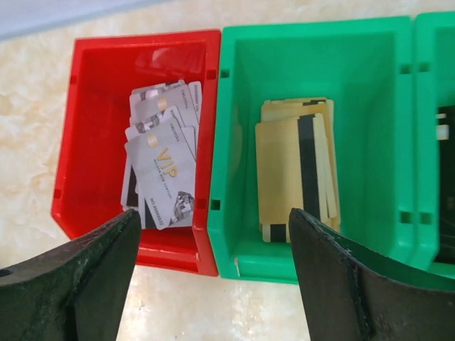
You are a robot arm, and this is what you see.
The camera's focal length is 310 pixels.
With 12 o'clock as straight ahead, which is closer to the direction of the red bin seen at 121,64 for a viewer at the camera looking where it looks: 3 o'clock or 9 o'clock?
9 o'clock
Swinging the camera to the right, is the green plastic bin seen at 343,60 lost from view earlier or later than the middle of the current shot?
later
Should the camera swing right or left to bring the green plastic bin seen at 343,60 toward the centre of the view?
right
